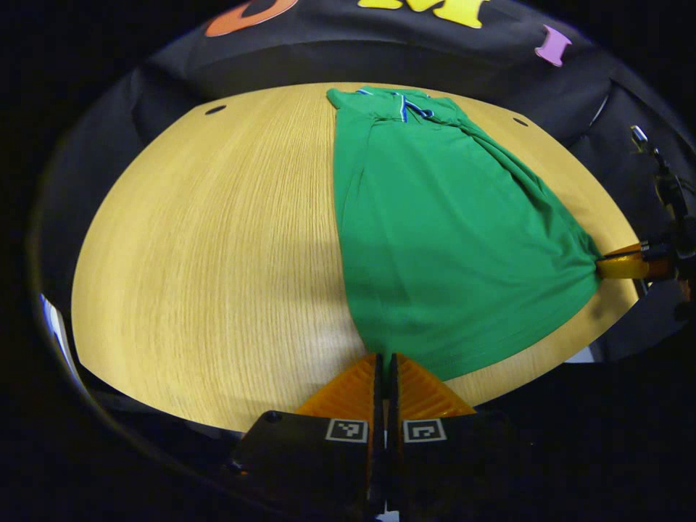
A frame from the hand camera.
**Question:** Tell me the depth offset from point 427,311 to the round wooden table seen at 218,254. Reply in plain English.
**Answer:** By about 0.037 m.

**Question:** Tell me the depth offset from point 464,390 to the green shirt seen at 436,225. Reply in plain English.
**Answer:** By about 0.065 m.

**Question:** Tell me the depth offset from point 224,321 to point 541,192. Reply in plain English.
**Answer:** By about 0.058 m.

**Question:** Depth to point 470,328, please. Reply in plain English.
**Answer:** It's 0.139 m away.

